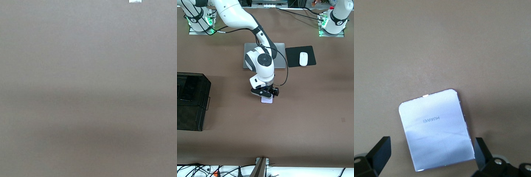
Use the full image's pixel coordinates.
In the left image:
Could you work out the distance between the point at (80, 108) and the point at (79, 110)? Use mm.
7

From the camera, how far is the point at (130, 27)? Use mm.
556

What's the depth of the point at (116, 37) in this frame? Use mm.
561

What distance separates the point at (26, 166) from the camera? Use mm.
622

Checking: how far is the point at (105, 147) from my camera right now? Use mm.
603

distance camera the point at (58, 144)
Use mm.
608

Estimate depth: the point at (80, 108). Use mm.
591

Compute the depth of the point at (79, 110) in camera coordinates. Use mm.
592

